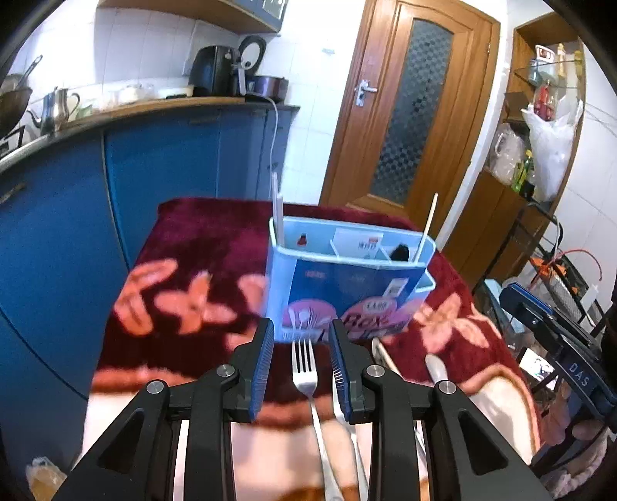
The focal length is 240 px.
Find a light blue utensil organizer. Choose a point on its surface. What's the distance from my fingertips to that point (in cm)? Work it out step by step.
Where the fingertips would meet: pixel (302, 325), depth ≈ 13.1 cm
Light blue utensil organizer: pixel (316, 286), depth ≈ 19.6 cm
Ahead = object depth − fingertip depth = 19.6 − 13.1 = 6.5 cm
Right of the fingertips ≈ 1.1 cm
Down from the fingertips ≈ -1.6 cm
Distance = √(ahead² + right² + down²) = √(6.5² + 1.1² + (-1.6)²) = 6.8 cm
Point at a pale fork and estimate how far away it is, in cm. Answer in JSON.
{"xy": [303, 359], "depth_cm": 23.2}
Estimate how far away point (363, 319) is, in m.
0.232
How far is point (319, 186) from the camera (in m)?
1.559
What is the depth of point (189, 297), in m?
0.268
